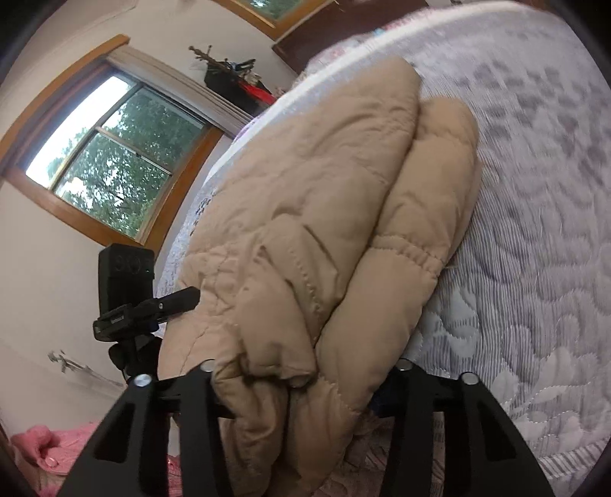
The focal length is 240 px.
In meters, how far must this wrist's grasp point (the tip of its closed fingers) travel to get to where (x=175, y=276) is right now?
0.584

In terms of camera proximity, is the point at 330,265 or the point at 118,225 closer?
the point at 330,265

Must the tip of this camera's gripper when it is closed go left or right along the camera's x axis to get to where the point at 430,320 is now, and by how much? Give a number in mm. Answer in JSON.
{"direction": "right", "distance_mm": 66}

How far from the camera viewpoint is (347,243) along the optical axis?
3.52 inches

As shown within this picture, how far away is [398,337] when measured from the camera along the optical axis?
0.240 feet

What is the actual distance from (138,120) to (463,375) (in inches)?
92.02

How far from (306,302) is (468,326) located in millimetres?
85

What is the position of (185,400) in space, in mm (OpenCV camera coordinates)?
(-39, 45, 59)

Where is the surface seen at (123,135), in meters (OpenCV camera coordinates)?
(-1.484, -1.021, 1.271)

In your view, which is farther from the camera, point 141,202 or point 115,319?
point 141,202

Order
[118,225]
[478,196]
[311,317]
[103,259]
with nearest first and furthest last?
[311,317], [478,196], [103,259], [118,225]

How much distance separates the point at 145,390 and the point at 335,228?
0.094 metres

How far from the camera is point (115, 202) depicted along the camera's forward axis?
1.238m

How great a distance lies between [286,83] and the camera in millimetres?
2189

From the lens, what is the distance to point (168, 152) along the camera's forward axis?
156.3cm

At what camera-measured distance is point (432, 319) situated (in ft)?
0.363

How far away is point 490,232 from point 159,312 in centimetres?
22.8

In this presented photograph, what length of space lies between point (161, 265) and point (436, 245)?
5.529 feet

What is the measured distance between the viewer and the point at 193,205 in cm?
84.6

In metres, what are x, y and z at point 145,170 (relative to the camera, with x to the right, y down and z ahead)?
(-1.246, -0.702, 1.420)

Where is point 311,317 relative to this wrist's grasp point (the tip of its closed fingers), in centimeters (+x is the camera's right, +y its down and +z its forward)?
(0.1, -1.5, -4.2)

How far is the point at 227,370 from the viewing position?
0.075 m

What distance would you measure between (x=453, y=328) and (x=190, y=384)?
12.2cm

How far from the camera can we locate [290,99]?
0.577m

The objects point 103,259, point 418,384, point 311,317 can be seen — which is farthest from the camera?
point 103,259

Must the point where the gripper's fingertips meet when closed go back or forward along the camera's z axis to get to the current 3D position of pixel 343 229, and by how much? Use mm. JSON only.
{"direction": "back", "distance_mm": 40}

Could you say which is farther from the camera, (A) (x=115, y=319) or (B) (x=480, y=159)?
(A) (x=115, y=319)
